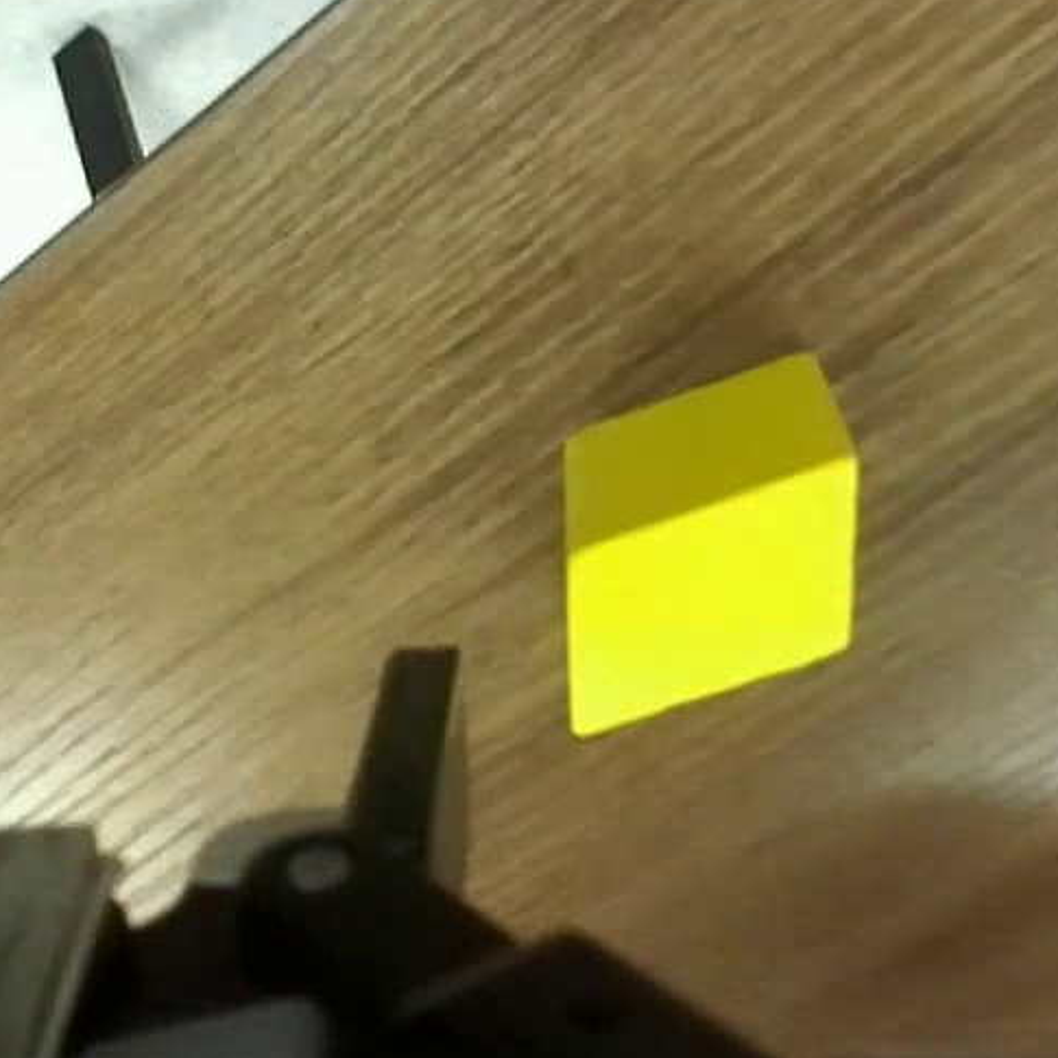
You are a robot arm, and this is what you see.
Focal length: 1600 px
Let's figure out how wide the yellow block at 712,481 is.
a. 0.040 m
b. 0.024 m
a
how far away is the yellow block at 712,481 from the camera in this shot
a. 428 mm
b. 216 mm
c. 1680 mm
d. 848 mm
b
